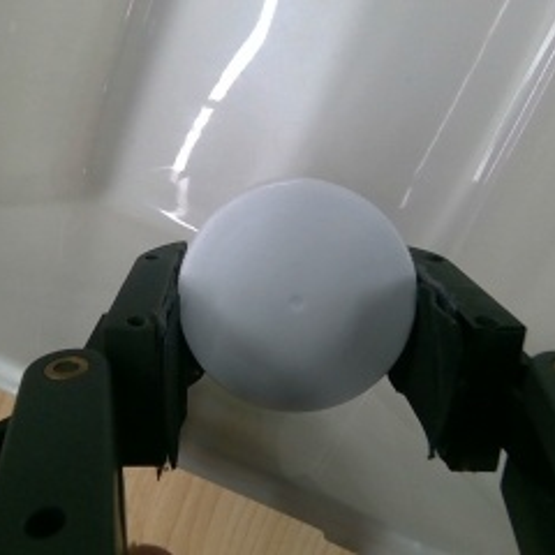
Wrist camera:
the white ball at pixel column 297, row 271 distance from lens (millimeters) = 89
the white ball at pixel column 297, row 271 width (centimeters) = 4.2
